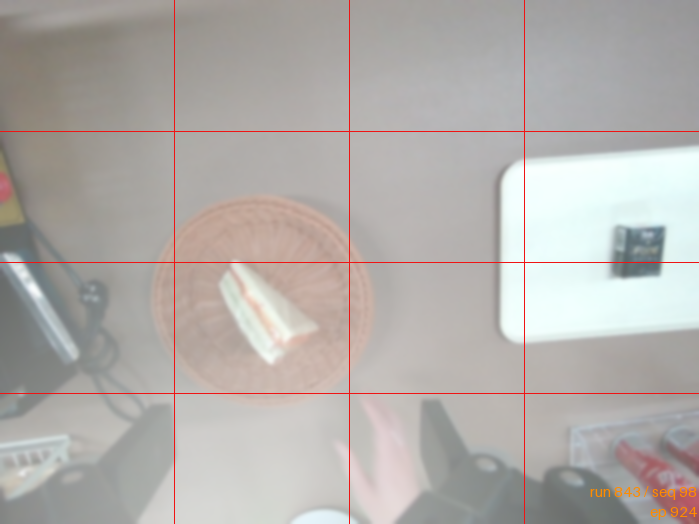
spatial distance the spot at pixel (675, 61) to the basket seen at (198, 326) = 0.734 meters.
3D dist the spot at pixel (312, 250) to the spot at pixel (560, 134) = 0.369 meters.
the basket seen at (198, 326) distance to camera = 0.609 meters.
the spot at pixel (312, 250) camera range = 0.585 meters.
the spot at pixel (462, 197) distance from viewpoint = 0.584 meters.
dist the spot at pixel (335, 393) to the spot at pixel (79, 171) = 0.479 meters.
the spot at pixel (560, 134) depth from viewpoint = 0.567 meters.
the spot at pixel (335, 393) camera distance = 0.652 meters.
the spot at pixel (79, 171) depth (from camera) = 0.569 meters.
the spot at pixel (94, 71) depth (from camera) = 0.540 meters.
